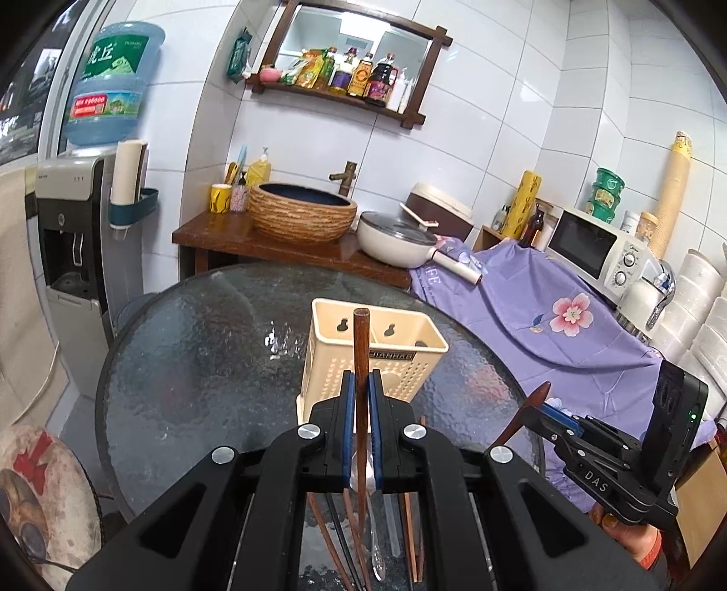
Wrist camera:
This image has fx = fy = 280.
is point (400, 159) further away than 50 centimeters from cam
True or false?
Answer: true
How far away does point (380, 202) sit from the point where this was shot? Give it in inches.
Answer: 48 inches
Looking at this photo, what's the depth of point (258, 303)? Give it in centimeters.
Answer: 54 centimeters
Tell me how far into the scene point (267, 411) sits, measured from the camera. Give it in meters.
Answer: 0.33 meters
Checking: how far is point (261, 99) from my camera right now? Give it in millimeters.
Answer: 889 millimeters
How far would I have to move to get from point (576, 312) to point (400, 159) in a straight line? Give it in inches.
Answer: 37 inches
